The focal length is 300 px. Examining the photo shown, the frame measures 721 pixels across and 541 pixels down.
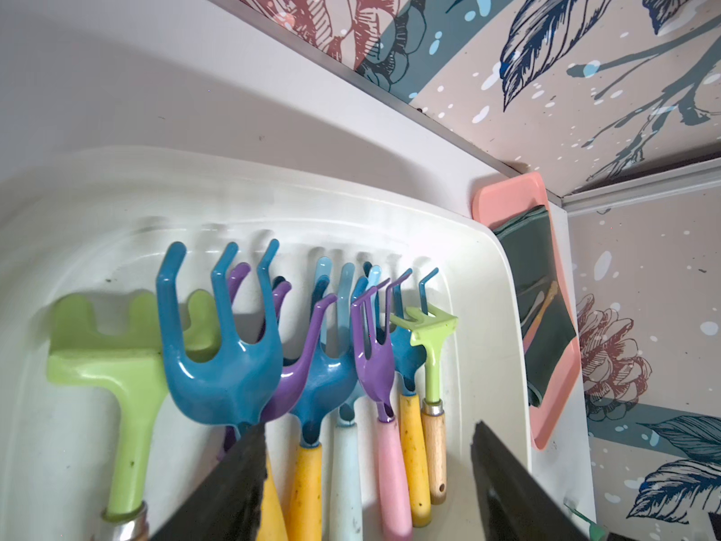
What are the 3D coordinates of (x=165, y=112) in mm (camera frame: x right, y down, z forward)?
(-121, -92, 190)

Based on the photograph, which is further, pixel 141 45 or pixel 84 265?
pixel 141 45

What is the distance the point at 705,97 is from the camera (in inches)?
16.66

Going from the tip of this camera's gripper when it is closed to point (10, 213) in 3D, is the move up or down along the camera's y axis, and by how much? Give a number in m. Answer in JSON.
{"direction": "up", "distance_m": 0.065}

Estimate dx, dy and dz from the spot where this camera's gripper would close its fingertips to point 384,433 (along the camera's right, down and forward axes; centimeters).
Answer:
(1.6, 7.3, 14.8)

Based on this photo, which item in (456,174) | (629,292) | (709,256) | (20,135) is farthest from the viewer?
(629,292)

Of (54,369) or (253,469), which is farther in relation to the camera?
(54,369)

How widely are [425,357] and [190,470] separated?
0.198 metres

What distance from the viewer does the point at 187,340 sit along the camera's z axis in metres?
0.168

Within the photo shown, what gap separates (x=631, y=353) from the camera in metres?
0.642

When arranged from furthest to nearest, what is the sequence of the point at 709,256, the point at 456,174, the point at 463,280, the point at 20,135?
the point at 709,256, the point at 456,174, the point at 463,280, the point at 20,135

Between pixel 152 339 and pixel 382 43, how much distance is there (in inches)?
12.41

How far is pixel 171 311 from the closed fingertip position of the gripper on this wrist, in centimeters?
11.6

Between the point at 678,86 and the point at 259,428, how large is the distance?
63.0 centimetres

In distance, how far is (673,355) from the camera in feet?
1.940

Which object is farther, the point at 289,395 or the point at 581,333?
the point at 581,333

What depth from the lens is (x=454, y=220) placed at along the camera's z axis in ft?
0.789

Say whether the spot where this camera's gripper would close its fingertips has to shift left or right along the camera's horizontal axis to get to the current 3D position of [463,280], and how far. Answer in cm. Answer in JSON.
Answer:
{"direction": "right", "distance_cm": 10.7}

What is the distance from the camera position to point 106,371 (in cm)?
13.9

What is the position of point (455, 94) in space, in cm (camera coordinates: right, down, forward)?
(12.2, -21.1, 38.1)

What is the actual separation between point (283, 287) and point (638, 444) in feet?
2.749

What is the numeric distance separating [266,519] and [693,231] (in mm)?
838

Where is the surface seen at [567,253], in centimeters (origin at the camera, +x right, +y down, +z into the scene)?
(45.5, -3.5, 65.3)

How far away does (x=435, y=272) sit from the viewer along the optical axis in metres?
0.303

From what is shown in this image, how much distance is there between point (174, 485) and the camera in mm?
175

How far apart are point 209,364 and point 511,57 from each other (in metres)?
0.414

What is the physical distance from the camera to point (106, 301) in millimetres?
162
